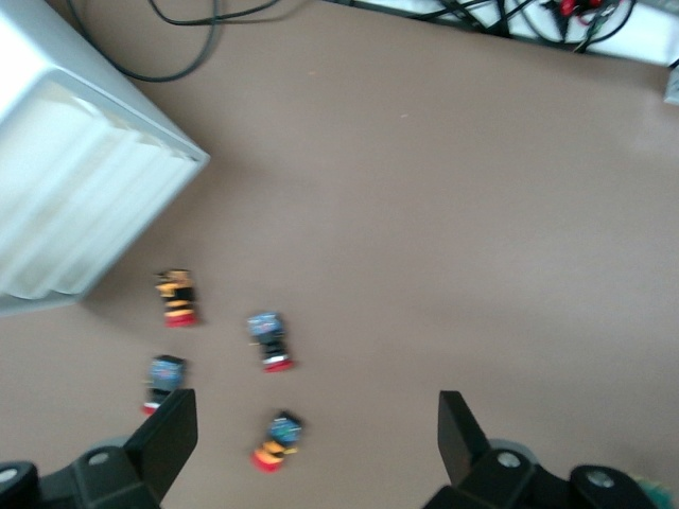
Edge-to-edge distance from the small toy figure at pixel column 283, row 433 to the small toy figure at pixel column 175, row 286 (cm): 17
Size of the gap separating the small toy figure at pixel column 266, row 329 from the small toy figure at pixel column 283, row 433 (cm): 5
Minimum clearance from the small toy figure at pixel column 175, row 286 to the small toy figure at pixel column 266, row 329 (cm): 7
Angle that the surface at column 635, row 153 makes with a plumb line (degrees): 90
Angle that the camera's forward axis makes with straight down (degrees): 4
